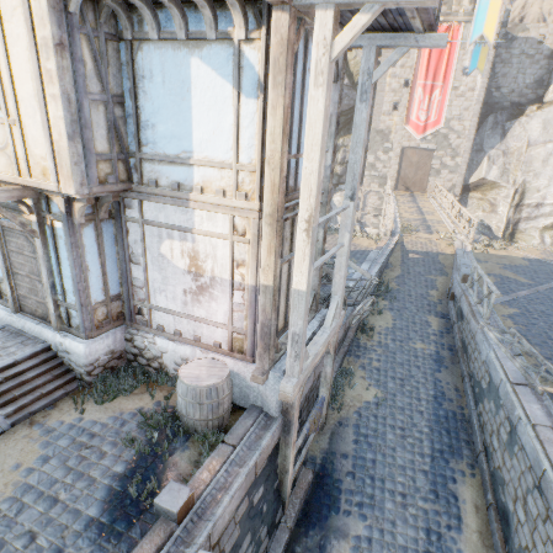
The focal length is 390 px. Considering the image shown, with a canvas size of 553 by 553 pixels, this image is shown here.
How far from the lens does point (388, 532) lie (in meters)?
8.40

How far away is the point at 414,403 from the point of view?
11642 millimetres

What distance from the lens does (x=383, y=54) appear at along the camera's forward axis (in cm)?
3535

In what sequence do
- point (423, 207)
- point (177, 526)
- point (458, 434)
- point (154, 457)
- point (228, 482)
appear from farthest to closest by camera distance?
point (423, 207) → point (458, 434) → point (154, 457) → point (228, 482) → point (177, 526)

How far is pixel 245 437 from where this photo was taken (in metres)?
6.97

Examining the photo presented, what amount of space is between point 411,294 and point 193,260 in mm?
11974

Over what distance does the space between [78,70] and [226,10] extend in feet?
7.86

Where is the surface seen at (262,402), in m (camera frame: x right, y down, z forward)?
(-0.27, 2.50, 7.63)

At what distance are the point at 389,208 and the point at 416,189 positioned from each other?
14196mm

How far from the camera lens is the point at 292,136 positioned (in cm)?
714

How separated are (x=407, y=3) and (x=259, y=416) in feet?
22.3

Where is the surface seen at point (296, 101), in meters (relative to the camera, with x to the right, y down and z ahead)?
(0.35, -3.03, 7.10)

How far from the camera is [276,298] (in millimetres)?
7012

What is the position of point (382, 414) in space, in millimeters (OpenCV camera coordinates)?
(3106, 4070, 11264)

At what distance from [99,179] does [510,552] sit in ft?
35.2

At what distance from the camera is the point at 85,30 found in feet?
20.4

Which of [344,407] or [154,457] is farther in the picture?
[344,407]

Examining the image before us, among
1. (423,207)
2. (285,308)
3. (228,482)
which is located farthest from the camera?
(423,207)

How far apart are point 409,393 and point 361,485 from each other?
144 inches

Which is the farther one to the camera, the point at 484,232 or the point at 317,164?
the point at 484,232

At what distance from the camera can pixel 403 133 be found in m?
36.9

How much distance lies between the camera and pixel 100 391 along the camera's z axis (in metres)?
7.92

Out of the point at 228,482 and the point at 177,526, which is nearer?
the point at 177,526
